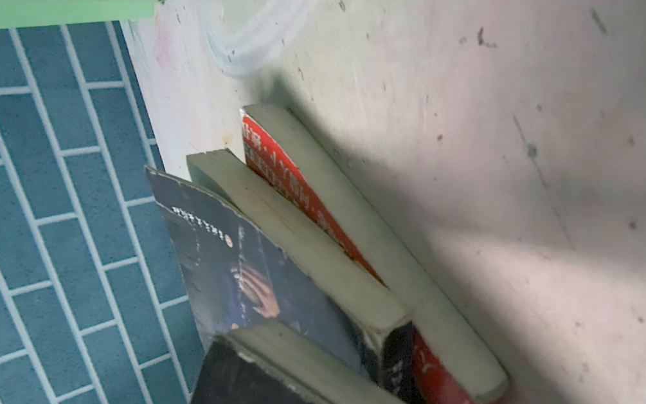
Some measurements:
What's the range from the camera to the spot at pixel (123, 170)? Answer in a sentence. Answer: In this image, the depth of the spot at pixel (123, 170) is roughly 611 mm.
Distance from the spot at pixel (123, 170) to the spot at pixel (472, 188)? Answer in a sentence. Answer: As the crow flies, the spot at pixel (472, 188) to the spot at pixel (123, 170) is 569 mm.
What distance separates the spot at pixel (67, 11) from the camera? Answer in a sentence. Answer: Seen from the camera, the spot at pixel (67, 11) lies at a depth of 305 mm.
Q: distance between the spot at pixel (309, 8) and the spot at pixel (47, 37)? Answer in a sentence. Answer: The vector from the spot at pixel (309, 8) to the spot at pixel (47, 37) has a length of 501 mm.
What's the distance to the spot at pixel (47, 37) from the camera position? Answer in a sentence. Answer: The distance from the camera to the spot at pixel (47, 37) is 576 mm.
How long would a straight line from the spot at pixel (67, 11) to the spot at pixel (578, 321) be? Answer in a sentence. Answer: From the spot at pixel (67, 11) to the spot at pixel (578, 321) it is 316 mm.
